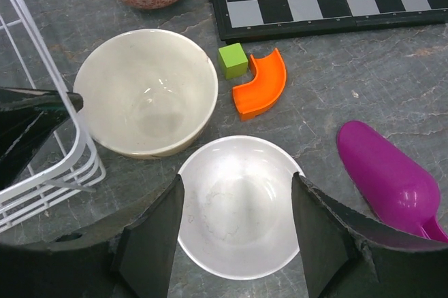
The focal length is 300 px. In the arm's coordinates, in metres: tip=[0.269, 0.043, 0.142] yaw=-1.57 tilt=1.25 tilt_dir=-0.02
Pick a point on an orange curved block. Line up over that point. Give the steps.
Orange curved block: at (257, 94)
Going straight down, the gripper lands at: (228, 215)
Offset right in the image ≈ 0.027 m
Offset up in the image ≈ 0.121 m
Image right, in the arm's axes = (cos(yaw), sin(yaw)) = (cos(-1.57), sin(-1.57)) = (0.001, -1.000)
Image up, in the arm's axes = (-sin(yaw), cos(yaw)) = (1.000, 0.001)
Move = offset right × image right + offset up × image up = 0.027 × (0.001, -1.000) + 0.121 × (1.000, 0.001) = (0.121, -0.027) m
Goal = tip + move = (0.269, 0.043) + (0.121, -0.027) = (0.390, 0.016) m
Length of the move = √(0.121² + (-0.027)²) = 0.124 m
Lined up already (within 0.02 m)? 0.124 ≥ 0.02, so no
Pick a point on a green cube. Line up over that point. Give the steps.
Green cube: at (232, 58)
Going straight down, the gripper lands at: (228, 215)
Offset right in the image ≈ 0.001 m
Offset up in the image ≈ 0.156 m
Image right, in the arm's axes = (cos(yaw), sin(yaw)) = (cos(-1.57), sin(-1.57)) = (0.001, -1.000)
Image up, in the arm's axes = (-sin(yaw), cos(yaw)) = (1.000, 0.001)
Move = offset right × image right + offset up × image up = 0.001 × (0.001, -1.000) + 0.156 × (1.000, 0.001) = (0.156, -0.001) m
Goal = tip + move = (0.269, 0.043) + (0.156, -0.001) = (0.425, 0.042) m
Length of the move = √(0.156² + (-0.001)²) = 0.156 m
Lined up already (within 0.02 m)? 0.156 ≥ 0.02, so no
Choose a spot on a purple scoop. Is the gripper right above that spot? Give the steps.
Purple scoop: at (395, 183)
Going straight down, the gripper lands at: (228, 215)
Offset right in the image ≈ 0.148 m
Offset up in the image ≈ 0.026 m
Image right, in the arm's axes = (cos(yaw), sin(yaw)) = (cos(-1.57), sin(-1.57)) = (0.001, -1.000)
Image up, in the arm's axes = (-sin(yaw), cos(yaw)) = (1.000, 0.001)
Move = offset right × image right + offset up × image up = 0.148 × (0.001, -1.000) + 0.026 × (1.000, 0.001) = (0.026, -0.148) m
Goal = tip + move = (0.269, 0.043) + (0.026, -0.148) = (0.295, -0.105) m
Length of the move = √(0.026² + (-0.148)²) = 0.150 m
Lined up (within 0.02 m)? 0.150 ≥ 0.02, so no
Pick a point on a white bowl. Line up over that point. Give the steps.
White bowl: at (146, 84)
Going straight down, the gripper lands at: (228, 215)
Offset right in the image ≈ -0.084 m
Offset up in the image ≈ 0.125 m
Image right, in the arm's axes = (cos(yaw), sin(yaw)) = (cos(-1.57), sin(-1.57)) = (0.001, -1.000)
Image up, in the arm's axes = (-sin(yaw), cos(yaw)) = (1.000, 0.001)
Move = offset right × image right + offset up × image up = -0.084 × (0.001, -1.000) + 0.125 × (1.000, 0.001) = (0.125, 0.084) m
Goal = tip + move = (0.269, 0.043) + (0.125, 0.084) = (0.394, 0.127) m
Length of the move = √(0.125² + 0.084²) = 0.151 m
Lined up already (within 0.02 m)? 0.151 ≥ 0.02, so no
